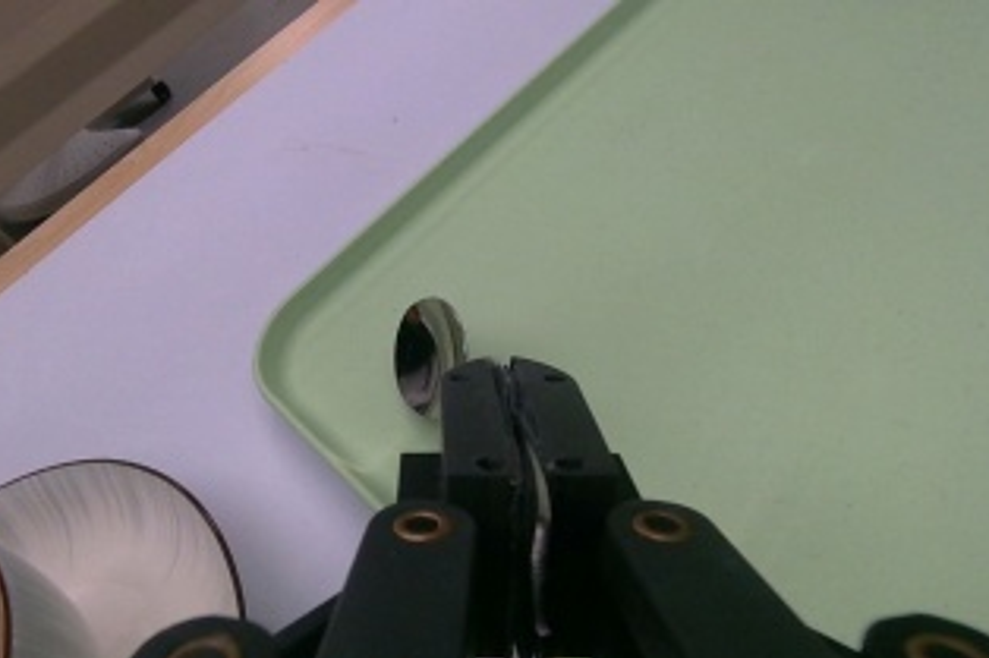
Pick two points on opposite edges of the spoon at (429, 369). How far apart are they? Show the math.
True size ≈ 3.7 cm
Opposite edges: (429, 297), (429, 417)
Size in the image = 417 - 297 = 120 px
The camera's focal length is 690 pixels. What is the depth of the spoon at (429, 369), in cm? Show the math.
Depth = focal length * true size / size in the image = 690 * 3.7 / 120 = 21.3 cm
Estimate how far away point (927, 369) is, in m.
0.173
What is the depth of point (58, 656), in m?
0.146
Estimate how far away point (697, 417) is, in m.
0.188
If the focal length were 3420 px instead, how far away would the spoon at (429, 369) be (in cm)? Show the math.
Depth = focal length * true size / size in the image = 3420 * 3.7 / 120 = 105.5 cm
